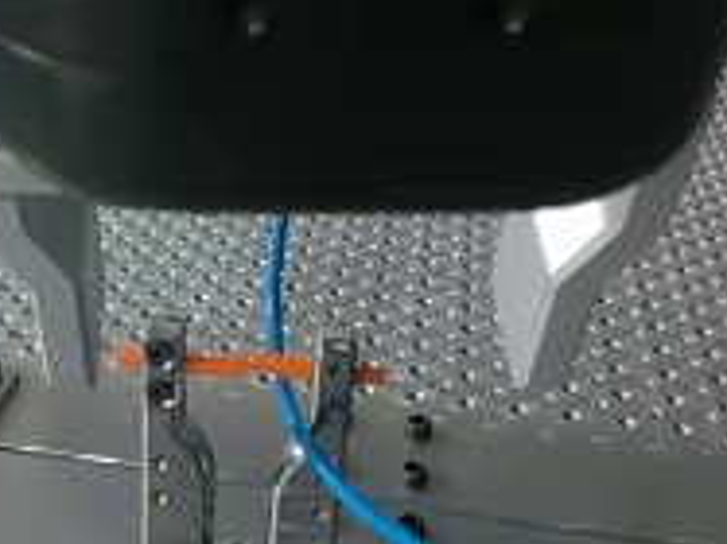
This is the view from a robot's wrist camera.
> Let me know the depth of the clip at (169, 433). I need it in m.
The camera is 0.183 meters from the clip at (169, 433).
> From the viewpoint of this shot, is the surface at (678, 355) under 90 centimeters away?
yes
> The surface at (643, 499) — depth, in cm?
Maybe 42.8 centimeters.
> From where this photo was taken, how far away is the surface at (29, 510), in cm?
Depth: 38.9 centimeters.
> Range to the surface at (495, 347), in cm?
It's 51.6 centimeters away.
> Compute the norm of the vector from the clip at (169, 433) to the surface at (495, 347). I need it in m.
I get 0.344 meters.
